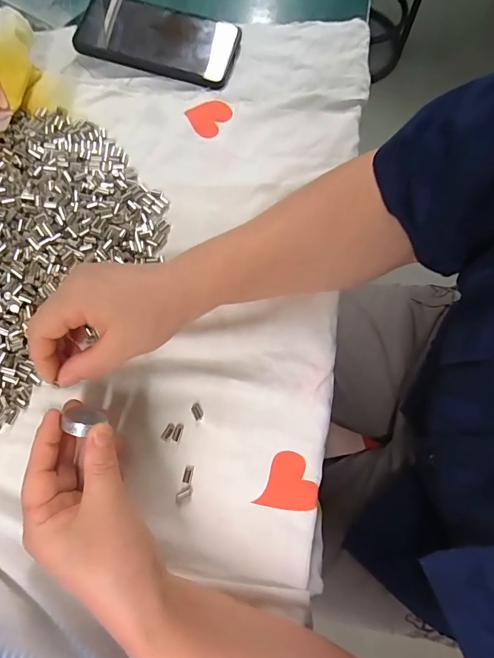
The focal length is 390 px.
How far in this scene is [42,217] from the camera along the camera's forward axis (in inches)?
12.71

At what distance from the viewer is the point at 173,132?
392mm

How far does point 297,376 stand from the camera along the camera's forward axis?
0.318 m

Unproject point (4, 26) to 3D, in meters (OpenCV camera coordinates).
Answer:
(-0.233, -0.281, 0.366)

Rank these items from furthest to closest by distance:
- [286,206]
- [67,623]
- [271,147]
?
[271,147], [286,206], [67,623]

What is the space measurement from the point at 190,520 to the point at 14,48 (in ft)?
1.503

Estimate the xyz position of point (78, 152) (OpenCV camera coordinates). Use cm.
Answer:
(-16.7, -16.6, 37.6)

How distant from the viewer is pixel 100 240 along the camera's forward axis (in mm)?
335

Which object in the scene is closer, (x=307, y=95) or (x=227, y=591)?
(x=227, y=591)

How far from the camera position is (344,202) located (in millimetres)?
310

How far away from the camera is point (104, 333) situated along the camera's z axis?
0.244 metres

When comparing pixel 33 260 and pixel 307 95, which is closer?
pixel 33 260

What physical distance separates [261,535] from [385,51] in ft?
5.267

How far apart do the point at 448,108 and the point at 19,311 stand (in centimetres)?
33.9

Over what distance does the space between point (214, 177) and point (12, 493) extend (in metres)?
0.319

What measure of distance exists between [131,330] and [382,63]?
158.3 centimetres

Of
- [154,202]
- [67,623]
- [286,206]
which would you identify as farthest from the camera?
[154,202]

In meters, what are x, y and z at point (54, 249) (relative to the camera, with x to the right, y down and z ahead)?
(-0.166, -0.064, 0.320)

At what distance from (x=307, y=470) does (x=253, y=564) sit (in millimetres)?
76

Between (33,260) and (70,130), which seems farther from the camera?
(70,130)

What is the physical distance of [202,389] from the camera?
30.7 cm

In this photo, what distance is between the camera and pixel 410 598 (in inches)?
15.59

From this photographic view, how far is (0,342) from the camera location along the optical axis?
0.954ft
